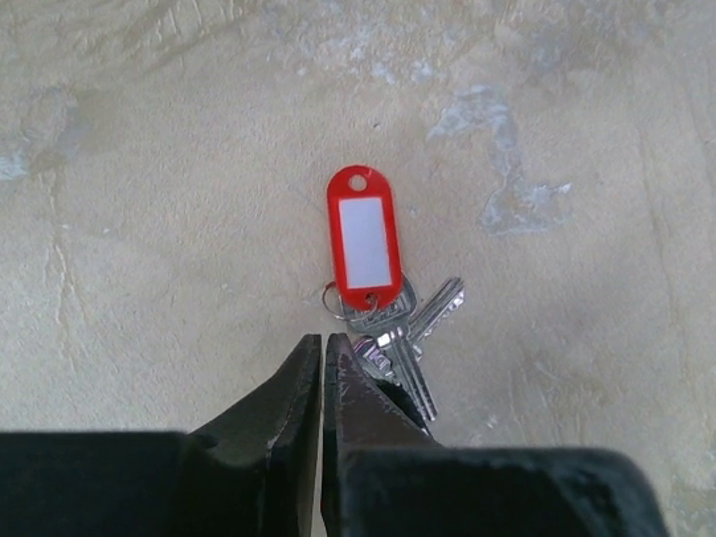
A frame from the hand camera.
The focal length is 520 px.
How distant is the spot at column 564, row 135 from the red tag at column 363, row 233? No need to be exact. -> about 0.08 meters
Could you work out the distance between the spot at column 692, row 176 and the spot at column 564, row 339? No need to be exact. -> about 0.08 meters
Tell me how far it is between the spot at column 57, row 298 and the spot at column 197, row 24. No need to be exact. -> about 0.10 meters
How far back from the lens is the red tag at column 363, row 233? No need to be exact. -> about 0.17 meters
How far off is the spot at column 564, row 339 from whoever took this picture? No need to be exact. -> about 0.18 meters
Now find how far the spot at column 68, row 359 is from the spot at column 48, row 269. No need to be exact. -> about 0.03 meters
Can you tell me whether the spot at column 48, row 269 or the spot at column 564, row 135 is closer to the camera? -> the spot at column 48, row 269
